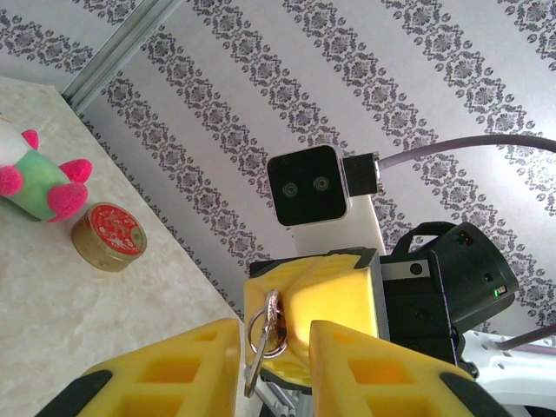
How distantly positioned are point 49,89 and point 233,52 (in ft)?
1.193

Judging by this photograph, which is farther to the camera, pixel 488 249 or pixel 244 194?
pixel 244 194

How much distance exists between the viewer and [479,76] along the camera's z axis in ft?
1.959

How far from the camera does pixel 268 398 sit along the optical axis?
0.568 m

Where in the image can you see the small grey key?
(257,352)

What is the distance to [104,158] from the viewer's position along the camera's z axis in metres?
0.658

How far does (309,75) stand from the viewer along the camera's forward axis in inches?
25.65

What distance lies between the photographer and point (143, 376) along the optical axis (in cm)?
6.5

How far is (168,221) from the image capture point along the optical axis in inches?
29.77

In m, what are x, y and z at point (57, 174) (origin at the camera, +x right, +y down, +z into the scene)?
(-0.271, -0.047, 0.428)

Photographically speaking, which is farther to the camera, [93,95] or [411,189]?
[93,95]

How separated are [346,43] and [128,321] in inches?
23.26

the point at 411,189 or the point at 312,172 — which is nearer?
the point at 312,172

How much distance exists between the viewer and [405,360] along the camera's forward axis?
0.225 feet

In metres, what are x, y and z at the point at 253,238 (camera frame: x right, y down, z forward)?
(-0.040, 0.057, 0.725)

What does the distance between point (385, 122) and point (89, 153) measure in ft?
1.817

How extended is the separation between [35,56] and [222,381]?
0.738 meters

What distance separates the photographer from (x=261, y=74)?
669mm
